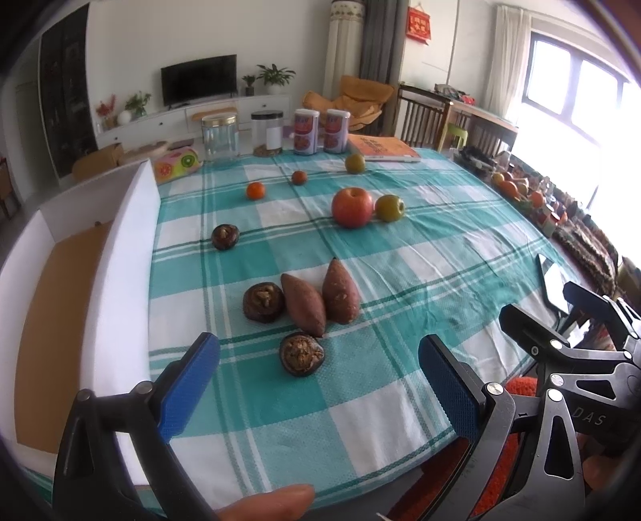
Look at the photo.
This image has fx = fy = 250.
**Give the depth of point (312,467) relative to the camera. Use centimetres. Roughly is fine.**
15

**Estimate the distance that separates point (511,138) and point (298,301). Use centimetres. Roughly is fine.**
332

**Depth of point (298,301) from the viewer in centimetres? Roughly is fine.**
24

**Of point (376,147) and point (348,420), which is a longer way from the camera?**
point (376,147)

